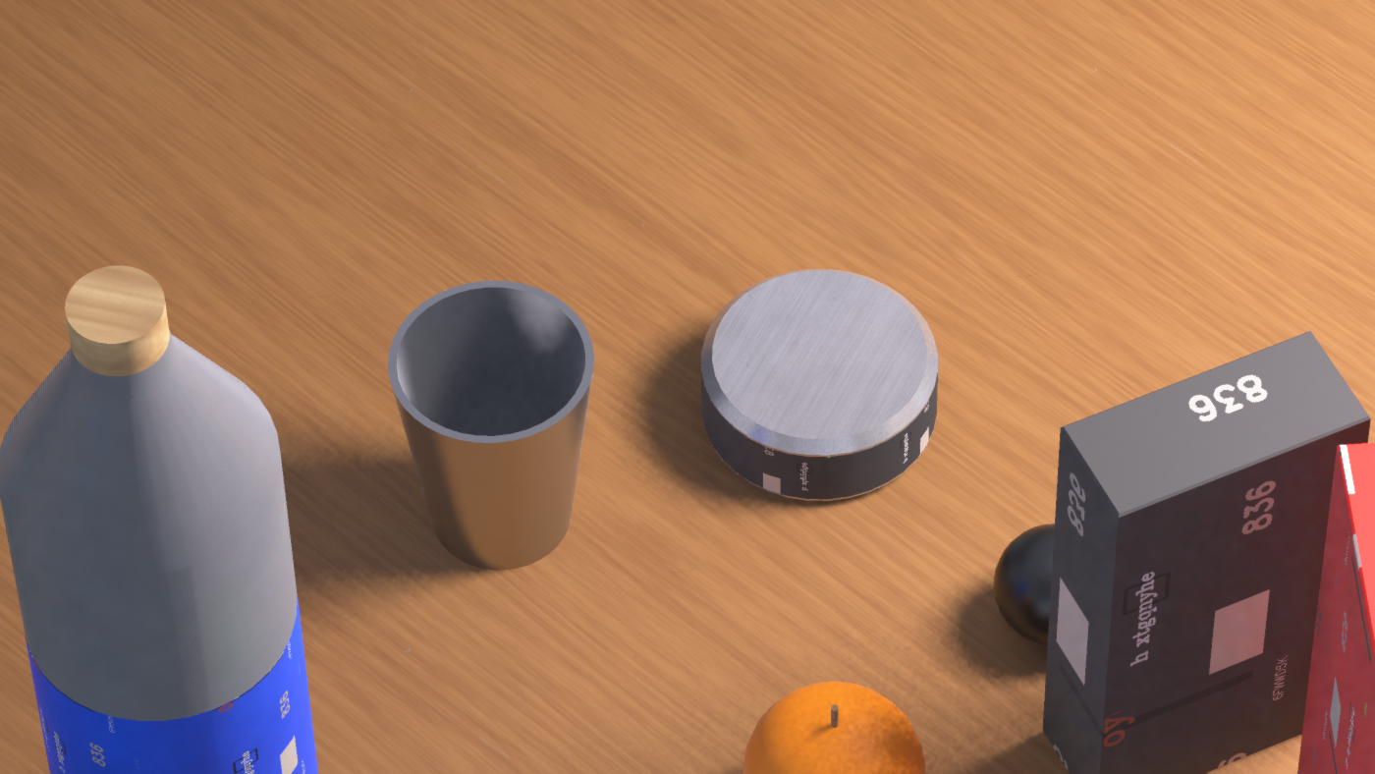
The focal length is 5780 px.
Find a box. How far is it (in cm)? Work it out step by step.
Location: (1193, 564)
Opposite edges: (1054, 544), (1322, 560)
Size in the image = √((1322 − 1054)² + (560 − 544)²) = 268 px
Physical size ≈ 9.0 cm
Distance = focal length × physical size ÷ size in the image = 5780 × 9.0 ÷ 268 = 194.1 cm
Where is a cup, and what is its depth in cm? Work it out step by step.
Location: (494, 416)
Opposite edges: (461, 560), (503, 281)
Size in the image = √((503 − 461)² + (560 − 281)²) = 282 px
Physical size ≈ 10.4 cm
Distance = focal length × physical size ÷ size in the image = 5780 × 10.4 ÷ 282 = 213.2 cm
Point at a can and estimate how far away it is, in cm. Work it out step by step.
Location: (819, 384)
Opposite edges: (701, 385), (937, 385)
Size in the image = 937 − 701 = 236 px
Physical size ≈ 8.4 cm
Distance = focal length × physical size ÷ size in the image = 5780 × 8.4 ÷ 236 = 205.7 cm
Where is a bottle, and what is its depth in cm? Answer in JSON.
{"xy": [153, 553], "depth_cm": 176.5}
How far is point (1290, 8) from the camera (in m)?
2.212
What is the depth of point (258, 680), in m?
1.837
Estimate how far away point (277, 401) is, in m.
2.103
